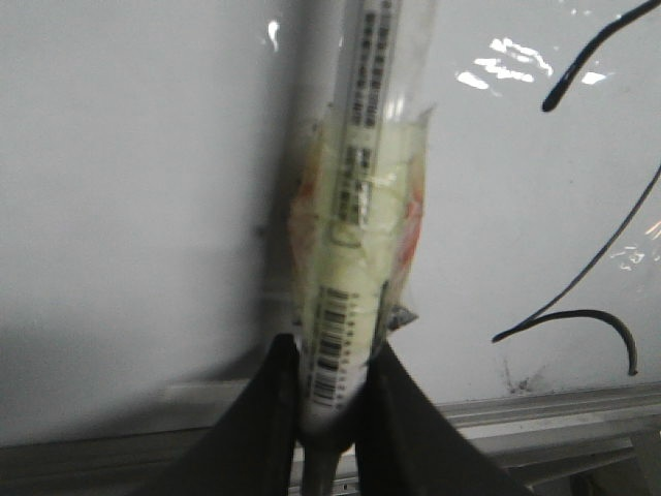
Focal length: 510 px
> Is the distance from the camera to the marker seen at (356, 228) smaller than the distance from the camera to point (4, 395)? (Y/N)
Y.
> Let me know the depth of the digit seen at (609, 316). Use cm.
Approximately 16.2 centimetres.
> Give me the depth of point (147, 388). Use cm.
Approximately 11.7 centimetres.
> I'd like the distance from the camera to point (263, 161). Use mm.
Approximately 105 millimetres.
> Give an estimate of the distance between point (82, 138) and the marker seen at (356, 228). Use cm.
Approximately 5.2 centimetres.
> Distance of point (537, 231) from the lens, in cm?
Approximately 13.6 centimetres.
